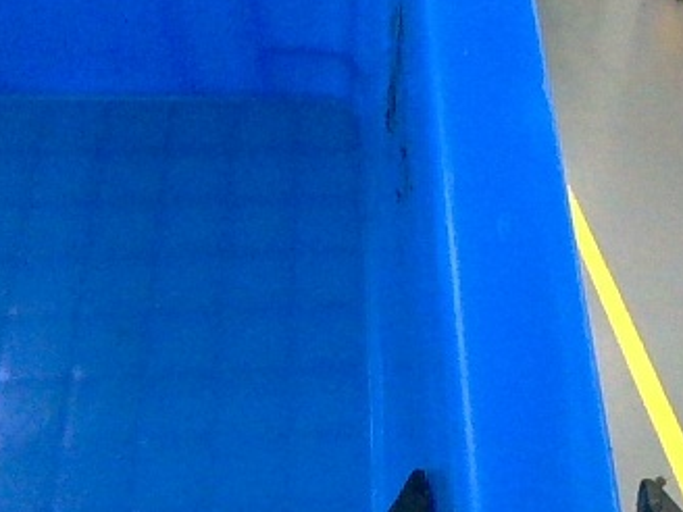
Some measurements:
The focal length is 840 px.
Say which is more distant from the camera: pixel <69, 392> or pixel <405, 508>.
Pixel <69, 392>

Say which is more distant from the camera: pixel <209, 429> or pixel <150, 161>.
Pixel <150, 161>

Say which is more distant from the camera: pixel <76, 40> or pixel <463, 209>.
Pixel <76, 40>

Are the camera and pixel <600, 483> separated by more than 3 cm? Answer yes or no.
Yes

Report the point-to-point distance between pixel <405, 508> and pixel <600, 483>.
2.1 cm

